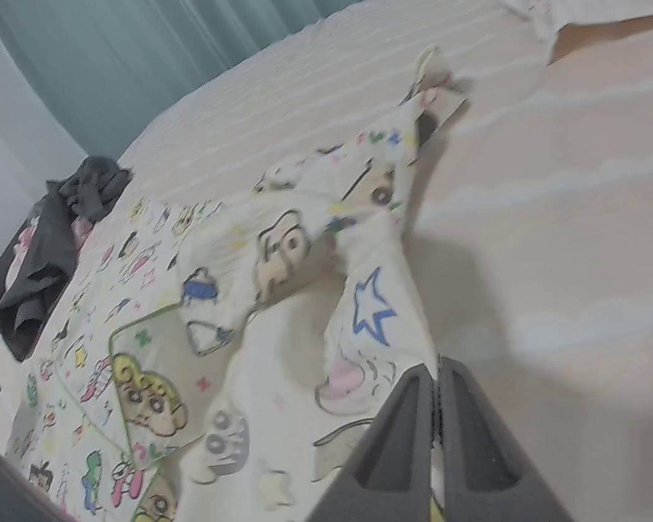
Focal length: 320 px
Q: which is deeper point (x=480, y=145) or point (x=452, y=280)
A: Point (x=480, y=145)
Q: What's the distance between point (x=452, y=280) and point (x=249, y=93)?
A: 0.654 meters
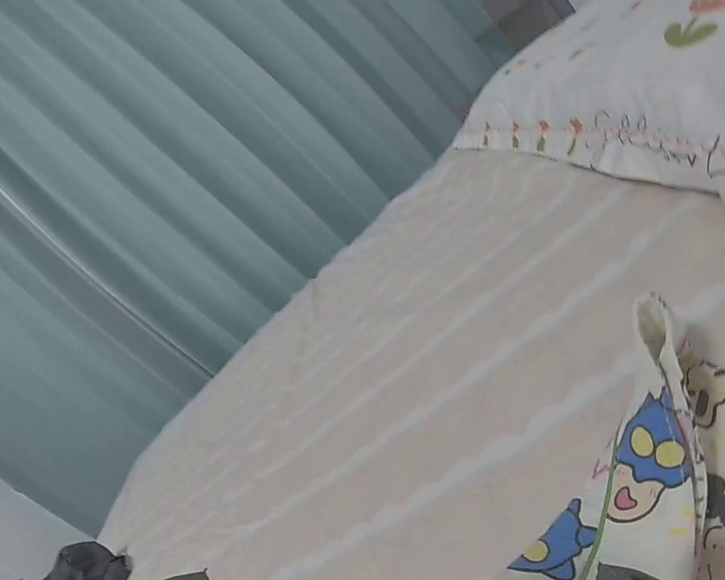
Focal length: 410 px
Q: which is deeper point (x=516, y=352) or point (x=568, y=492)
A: Point (x=516, y=352)
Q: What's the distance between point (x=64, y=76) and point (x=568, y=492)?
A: 1.719 meters
